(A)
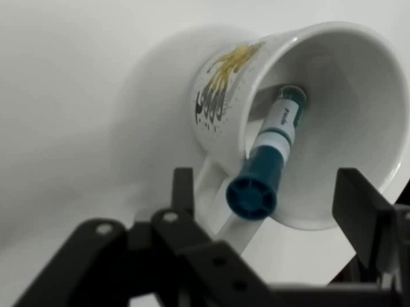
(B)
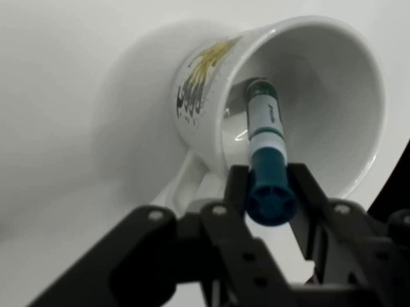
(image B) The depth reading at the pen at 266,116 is 0.20 m.
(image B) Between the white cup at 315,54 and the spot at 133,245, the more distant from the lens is the white cup at 315,54.
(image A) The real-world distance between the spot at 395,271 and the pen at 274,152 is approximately 0.08 m.
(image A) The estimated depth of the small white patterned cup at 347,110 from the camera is 0.23 m.
